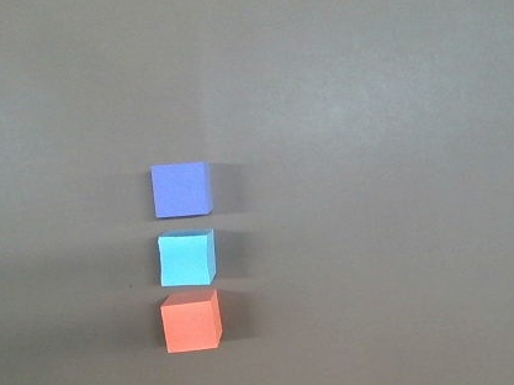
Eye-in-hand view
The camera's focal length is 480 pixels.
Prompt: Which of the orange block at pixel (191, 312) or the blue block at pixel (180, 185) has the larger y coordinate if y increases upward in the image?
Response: the blue block

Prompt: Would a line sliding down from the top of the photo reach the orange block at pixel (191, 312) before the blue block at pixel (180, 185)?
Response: no

